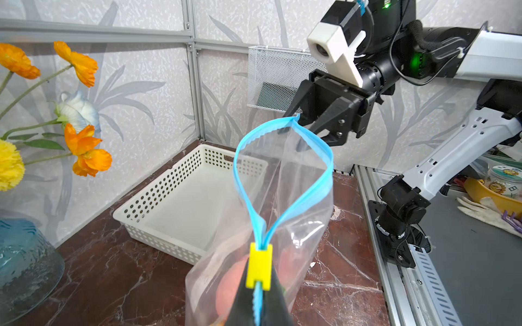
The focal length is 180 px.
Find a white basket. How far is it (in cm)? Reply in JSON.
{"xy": [169, 216], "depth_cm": 49.2}
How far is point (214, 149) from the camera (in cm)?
63.9
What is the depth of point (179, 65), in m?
0.71
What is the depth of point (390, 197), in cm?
44.8
